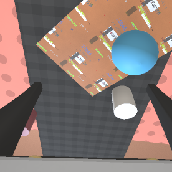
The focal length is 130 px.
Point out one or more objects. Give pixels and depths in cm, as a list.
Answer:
- ball [134, 52]: 13.1 cm
- cylinder [123, 103]: 22.7 cm
- book [121, 9]: 14.8 cm

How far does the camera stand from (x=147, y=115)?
314mm

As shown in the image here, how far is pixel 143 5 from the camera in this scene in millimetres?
142

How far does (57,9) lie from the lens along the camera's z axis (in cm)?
17.5

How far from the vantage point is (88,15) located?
0.512 ft
